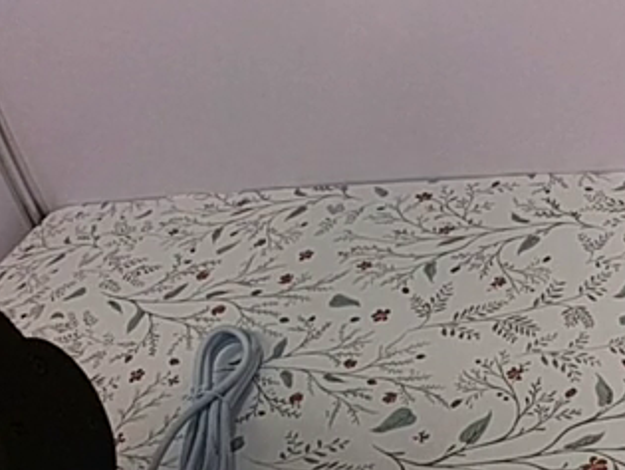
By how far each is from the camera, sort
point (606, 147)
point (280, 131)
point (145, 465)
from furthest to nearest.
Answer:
point (280, 131), point (606, 147), point (145, 465)

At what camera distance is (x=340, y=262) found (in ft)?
2.217

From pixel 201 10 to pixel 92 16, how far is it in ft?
0.530

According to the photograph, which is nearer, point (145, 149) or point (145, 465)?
point (145, 465)

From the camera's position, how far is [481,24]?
0.635 m

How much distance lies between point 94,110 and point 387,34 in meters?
0.429

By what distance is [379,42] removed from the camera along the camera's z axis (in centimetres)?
68.6

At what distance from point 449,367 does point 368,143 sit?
0.331 meters

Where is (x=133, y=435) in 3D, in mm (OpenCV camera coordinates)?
(-155, 168, 548)

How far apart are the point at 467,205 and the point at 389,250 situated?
0.102 meters

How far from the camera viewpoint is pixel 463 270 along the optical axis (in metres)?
0.607

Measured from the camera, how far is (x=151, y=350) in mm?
642

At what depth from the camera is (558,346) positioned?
49.2 cm

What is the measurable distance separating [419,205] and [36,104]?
572 mm

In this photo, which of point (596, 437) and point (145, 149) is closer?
point (596, 437)

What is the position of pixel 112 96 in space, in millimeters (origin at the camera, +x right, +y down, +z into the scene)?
(-266, -181, 857)

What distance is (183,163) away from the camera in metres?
0.883

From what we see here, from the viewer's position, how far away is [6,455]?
161 millimetres

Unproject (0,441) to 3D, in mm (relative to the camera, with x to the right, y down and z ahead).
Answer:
(-83, 53, 161)

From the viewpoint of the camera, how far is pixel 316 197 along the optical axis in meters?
0.801

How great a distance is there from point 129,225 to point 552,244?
0.551 m

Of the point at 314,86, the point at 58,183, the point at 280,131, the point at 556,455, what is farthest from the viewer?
the point at 58,183

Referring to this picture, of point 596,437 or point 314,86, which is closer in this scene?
point 596,437
